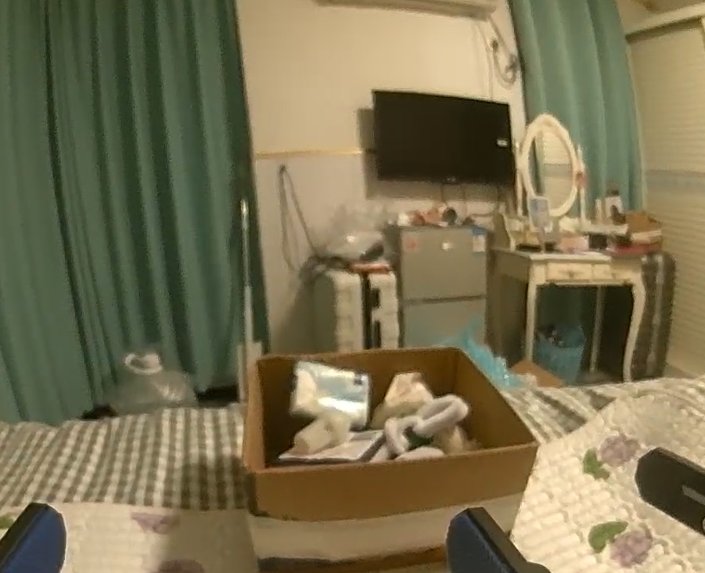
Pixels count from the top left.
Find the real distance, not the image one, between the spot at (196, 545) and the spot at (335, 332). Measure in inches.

About 61.7 inches apart.

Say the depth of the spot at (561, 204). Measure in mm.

Somewhere near 2407 millimeters.

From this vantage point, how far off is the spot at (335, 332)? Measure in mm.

Its depth is about 1915 millimeters.

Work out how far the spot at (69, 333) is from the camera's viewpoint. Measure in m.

Somewhere near 1.895 meters.

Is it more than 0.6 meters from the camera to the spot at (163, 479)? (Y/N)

N.

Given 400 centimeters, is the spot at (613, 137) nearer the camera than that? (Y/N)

Y.

